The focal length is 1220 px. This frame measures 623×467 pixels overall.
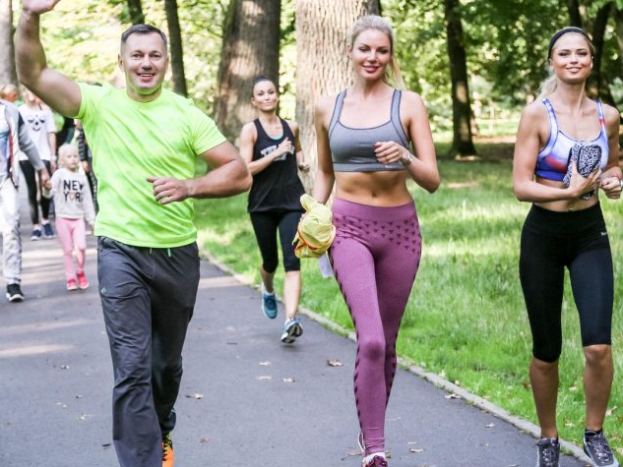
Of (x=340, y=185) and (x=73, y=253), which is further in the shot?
(x=73, y=253)

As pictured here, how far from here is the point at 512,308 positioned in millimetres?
9968

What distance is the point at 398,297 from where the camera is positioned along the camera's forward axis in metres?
5.78

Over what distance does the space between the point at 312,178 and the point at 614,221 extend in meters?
3.85

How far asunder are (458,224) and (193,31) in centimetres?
3250

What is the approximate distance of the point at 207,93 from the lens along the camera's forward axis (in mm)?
49577

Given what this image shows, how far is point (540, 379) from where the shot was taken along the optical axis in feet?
19.1

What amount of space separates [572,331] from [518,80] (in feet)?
109

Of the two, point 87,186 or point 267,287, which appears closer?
point 267,287

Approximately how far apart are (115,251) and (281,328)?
5019 millimetres

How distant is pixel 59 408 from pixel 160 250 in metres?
2.59

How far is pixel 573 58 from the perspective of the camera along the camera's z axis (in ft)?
18.1

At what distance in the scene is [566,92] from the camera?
5572 millimetres

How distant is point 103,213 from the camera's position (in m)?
5.28

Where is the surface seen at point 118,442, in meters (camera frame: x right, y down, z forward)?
(-0.81, 0.88, 5.08)

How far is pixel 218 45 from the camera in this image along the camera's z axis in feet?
159

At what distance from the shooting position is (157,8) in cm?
4165

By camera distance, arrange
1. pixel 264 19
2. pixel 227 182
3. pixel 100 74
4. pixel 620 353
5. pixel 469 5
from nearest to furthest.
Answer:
pixel 227 182
pixel 620 353
pixel 264 19
pixel 469 5
pixel 100 74

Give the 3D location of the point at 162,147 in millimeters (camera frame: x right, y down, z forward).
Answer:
(-632, -364, 5182)

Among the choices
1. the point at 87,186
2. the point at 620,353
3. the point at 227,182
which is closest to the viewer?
the point at 227,182

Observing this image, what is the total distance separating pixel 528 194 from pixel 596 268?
1.53ft

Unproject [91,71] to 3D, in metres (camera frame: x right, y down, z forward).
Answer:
(-9.23, -6.80, 51.02)

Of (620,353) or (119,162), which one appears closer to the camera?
(119,162)
